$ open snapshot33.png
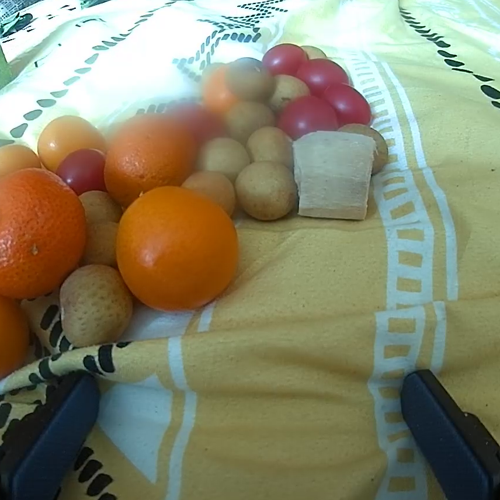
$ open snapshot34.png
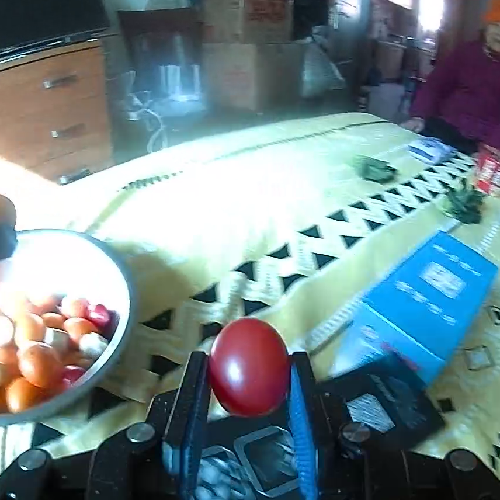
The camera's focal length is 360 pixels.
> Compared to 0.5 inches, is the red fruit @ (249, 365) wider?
yes
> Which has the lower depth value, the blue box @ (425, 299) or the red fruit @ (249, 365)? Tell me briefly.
The red fruit is nearer.
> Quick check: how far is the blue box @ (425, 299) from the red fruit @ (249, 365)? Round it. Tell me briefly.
Approximately 8 inches.
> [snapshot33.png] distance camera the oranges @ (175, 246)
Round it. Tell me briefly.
4 inches or so.
